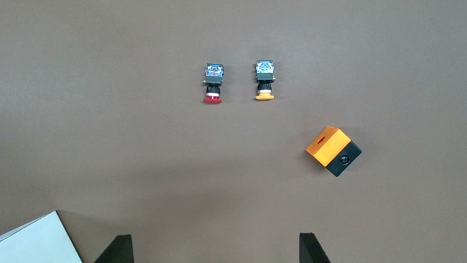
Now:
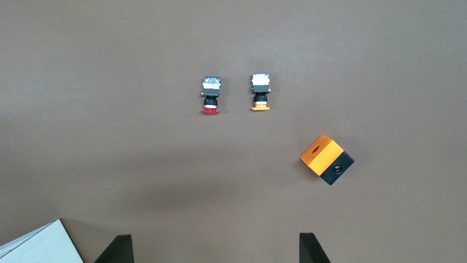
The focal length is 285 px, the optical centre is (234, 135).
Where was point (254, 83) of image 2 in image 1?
[258, 71]
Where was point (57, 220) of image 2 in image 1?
[53, 212]
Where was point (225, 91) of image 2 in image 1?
[228, 79]
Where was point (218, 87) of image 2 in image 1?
[220, 75]
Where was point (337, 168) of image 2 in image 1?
[344, 159]
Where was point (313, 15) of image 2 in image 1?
[319, 2]
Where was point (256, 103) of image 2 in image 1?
[260, 92]
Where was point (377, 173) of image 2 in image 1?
[386, 166]
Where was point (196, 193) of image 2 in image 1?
[197, 185]
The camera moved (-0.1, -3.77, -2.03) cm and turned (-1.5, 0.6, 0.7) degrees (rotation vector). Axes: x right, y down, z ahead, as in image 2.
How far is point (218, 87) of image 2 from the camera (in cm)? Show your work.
Match in image 1: (220, 75)
Lens distortion: small
With the camera's turn undone = (220, 75) rotated by (1.5, -0.6, -0.7) degrees = (216, 67)
Parallax in y = 67 - 87 = -20 px
Pixels from centre = 67 - 135 = -68 px
Depth = (focal length × move down - pixels from centre × move ahead) / parallax = (285 × (-3.77) - (-68) × (-2.03)) / (-20) = (-1074.45 - 138.04) / (-20) = -1212.49 / (-20) = 60.6 cm
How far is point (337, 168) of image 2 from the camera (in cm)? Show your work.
Match in image 1: (344, 159)
Lens distortion: small
With the camera's turn undone = (344, 159) rotated by (1.5, -0.6, -0.7) degrees = (341, 150)
Parallax in y = 150 - 168 = -18 px
Pixels from centre = 150 - 135 = 15 px
Depth = (focal length × move down - pixels from centre × move ahead) / parallax = (285 × (-3.77) - 15 × (-2.03)) / (-18) = (-1074.45 - (-30.45)) / (-18) = -1044 / (-18) = 58.0 cm
